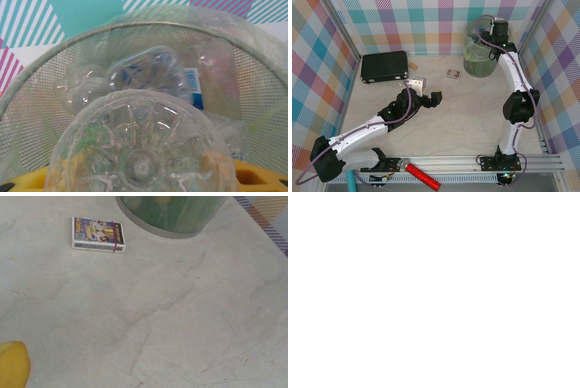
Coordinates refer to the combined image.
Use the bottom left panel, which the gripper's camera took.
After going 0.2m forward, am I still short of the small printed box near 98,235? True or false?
true

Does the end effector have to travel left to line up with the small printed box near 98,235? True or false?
true

